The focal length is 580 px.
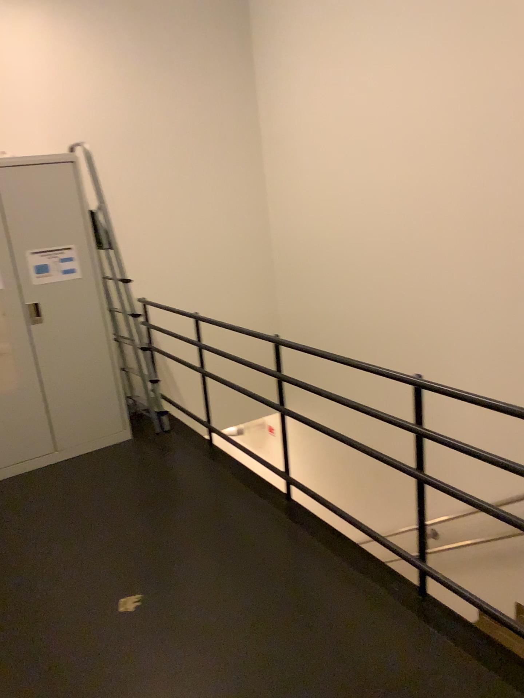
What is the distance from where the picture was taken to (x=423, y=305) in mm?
3574

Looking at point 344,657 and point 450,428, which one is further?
point 450,428

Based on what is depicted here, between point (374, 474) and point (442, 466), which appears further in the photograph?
point (374, 474)

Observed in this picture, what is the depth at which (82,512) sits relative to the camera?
10.1 feet

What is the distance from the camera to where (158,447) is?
12.8 ft

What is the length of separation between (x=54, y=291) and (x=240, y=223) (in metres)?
1.78

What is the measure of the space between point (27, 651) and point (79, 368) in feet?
6.37

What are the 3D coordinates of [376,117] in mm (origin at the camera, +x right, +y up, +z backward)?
(716, 1386, -3574)

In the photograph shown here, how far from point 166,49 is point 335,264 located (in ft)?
6.62

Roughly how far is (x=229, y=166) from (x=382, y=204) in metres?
1.53

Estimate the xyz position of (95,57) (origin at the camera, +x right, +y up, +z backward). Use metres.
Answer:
(-1.15, 1.97, -4.02)

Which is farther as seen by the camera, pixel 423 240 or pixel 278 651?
pixel 423 240

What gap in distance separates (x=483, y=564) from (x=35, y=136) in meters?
4.04

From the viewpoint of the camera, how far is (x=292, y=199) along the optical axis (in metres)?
4.55

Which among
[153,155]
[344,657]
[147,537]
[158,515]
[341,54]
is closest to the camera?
[344,657]

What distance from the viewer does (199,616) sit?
2234 millimetres

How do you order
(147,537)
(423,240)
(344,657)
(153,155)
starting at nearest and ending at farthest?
(344,657)
(147,537)
(423,240)
(153,155)

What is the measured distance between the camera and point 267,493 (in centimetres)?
313

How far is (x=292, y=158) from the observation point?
4.44 metres

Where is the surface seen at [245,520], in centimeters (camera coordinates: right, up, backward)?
(-8, -89, -288)

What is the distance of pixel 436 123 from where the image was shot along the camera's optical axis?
3.19 m

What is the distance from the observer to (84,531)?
2898mm

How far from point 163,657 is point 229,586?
420 mm
